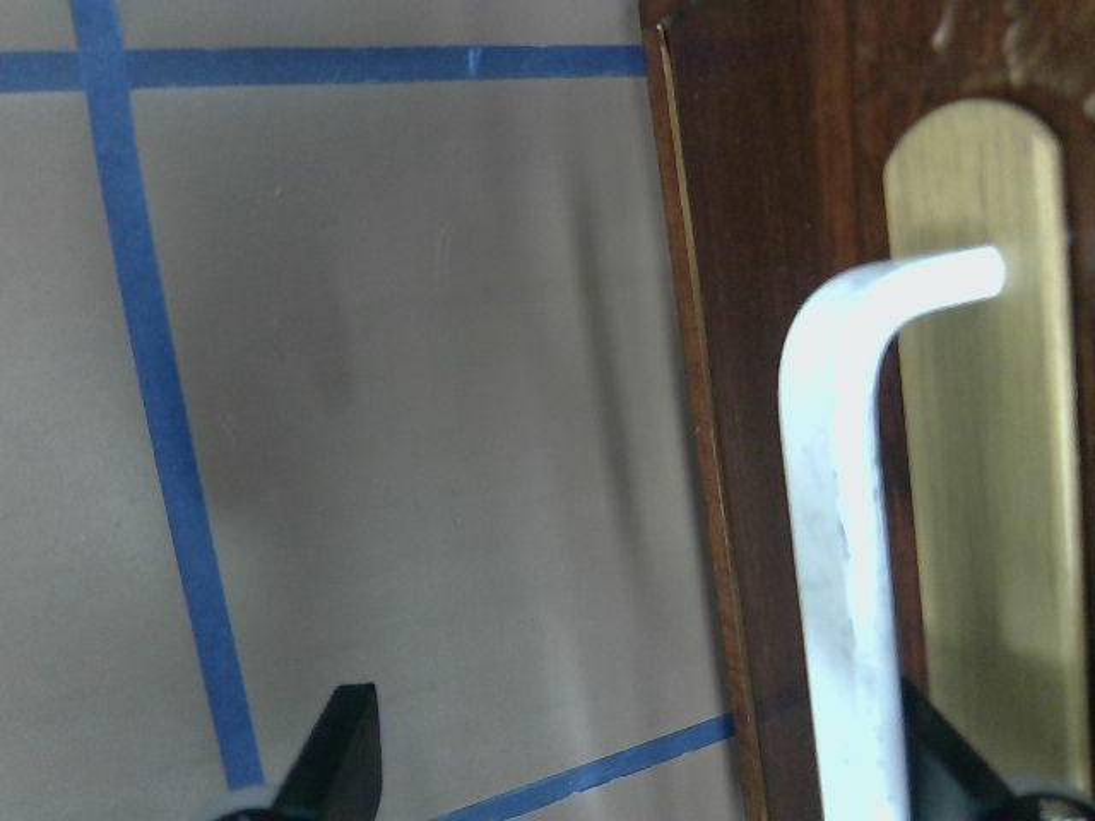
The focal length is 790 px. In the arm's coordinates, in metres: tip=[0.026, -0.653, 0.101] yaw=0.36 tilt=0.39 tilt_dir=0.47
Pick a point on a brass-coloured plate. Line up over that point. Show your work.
Brass-coloured plate: at (976, 171)
Spot straight below the gripper: (472, 571)
Error right in the image ≈ 0.061 m
Error up in the image ≈ 0.102 m
Image right, in the arm's axes = (cos(yaw), sin(yaw)) = (cos(0.36), sin(0.36)) = (0.936, 0.352)
Image up, in the arm's axes = (-sin(yaw), cos(yaw)) = (-0.352, 0.936)
Move = error right · image right + error up · image up = 0.061 · (0.936, 0.352) + 0.102 · (-0.352, 0.936) = (0.021, 0.117) m
Target = tip + move = (0.026, -0.653) + (0.021, 0.117) = (0.047, -0.536) m
Distance to move = √(0.021² + 0.117²) = 0.119 m
Lined up already (within 0.02 m)? 0.119 ≥ 0.02, so no
